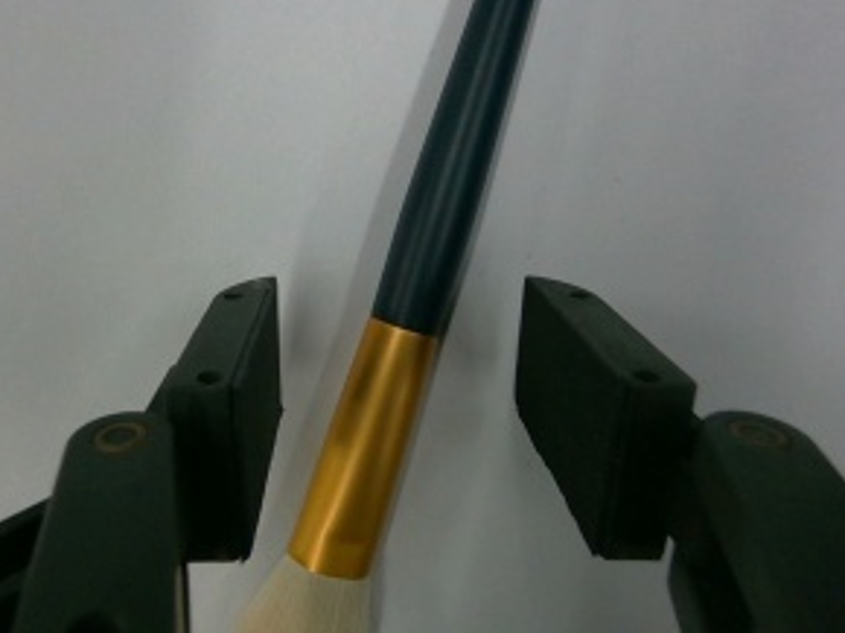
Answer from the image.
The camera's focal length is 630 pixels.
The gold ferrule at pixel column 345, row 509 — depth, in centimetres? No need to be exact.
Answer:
11
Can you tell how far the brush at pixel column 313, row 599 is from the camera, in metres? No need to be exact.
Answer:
0.11
